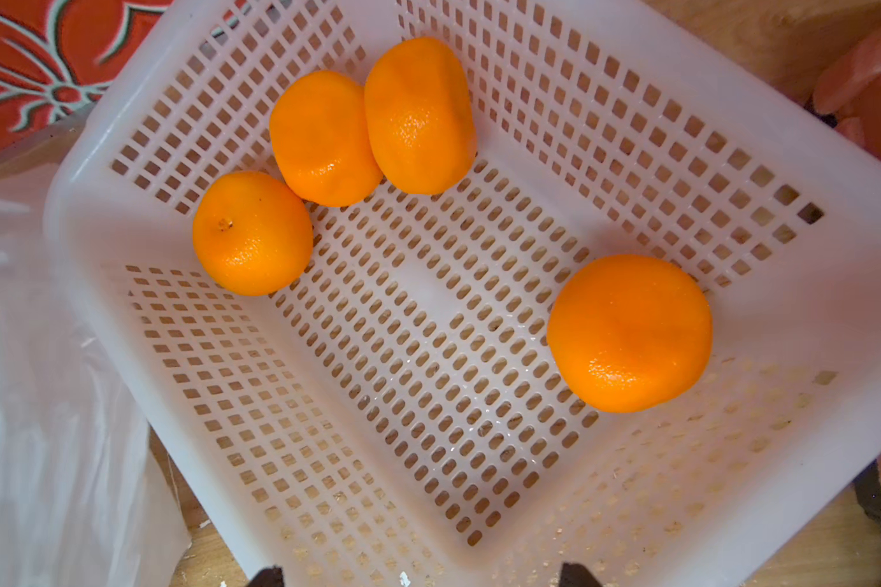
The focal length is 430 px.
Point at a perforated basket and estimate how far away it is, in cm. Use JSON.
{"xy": [392, 452], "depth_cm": 27.8}
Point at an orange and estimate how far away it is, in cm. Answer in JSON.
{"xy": [629, 328], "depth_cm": 20.3}
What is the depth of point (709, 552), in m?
0.140
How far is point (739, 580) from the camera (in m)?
0.138
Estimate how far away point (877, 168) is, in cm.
14.6
